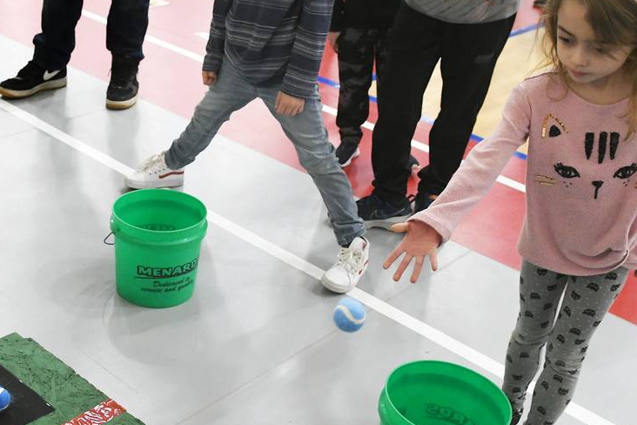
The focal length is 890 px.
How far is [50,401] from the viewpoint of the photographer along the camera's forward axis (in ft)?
7.83

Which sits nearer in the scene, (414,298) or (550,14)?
(550,14)

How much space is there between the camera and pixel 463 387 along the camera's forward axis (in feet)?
8.52

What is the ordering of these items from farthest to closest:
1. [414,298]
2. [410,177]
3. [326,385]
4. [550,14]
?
[410,177]
[414,298]
[326,385]
[550,14]

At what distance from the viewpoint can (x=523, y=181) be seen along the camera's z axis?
4.55 metres

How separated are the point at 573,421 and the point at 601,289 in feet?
2.36

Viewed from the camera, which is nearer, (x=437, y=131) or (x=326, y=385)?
(x=326, y=385)

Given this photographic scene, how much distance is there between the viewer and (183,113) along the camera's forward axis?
478 centimetres

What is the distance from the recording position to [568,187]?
2.35 meters

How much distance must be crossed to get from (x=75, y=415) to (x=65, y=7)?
2852mm

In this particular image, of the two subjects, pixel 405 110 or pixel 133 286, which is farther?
pixel 405 110

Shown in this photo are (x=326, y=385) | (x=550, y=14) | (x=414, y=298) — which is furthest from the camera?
(x=414, y=298)

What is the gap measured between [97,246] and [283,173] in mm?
1117

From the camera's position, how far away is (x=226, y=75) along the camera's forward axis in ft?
11.3

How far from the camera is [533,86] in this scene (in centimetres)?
231

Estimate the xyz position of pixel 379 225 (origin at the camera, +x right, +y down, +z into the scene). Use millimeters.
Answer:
(259, 57, 3933)

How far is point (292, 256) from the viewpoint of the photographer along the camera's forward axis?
3659 mm

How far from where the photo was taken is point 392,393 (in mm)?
2499

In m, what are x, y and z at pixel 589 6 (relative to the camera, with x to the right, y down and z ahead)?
(0.60, -0.46, 2.12)

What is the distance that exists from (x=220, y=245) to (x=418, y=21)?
1.19 metres

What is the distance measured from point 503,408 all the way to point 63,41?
3.27m

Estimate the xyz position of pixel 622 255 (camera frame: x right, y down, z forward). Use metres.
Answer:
(0.76, 0.11, 2.38)

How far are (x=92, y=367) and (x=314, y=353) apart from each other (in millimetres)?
772
